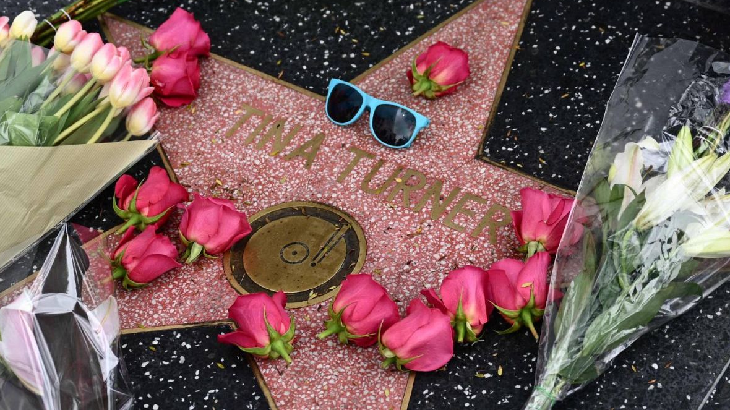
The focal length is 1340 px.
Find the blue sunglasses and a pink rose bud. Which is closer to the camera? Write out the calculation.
Blue sunglasses: at (380, 114), depth ~ 191.7 cm
Pink rose bud: at (519, 290), depth ~ 164.8 cm
Depths: 164.8 < 191.7
Closer: pink rose bud
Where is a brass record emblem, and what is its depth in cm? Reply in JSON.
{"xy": [297, 253], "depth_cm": 179.3}
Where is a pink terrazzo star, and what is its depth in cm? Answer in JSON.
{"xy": [344, 174], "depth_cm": 188.8}
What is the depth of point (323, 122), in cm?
196.3
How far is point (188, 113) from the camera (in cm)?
197.4
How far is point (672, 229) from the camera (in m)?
1.610
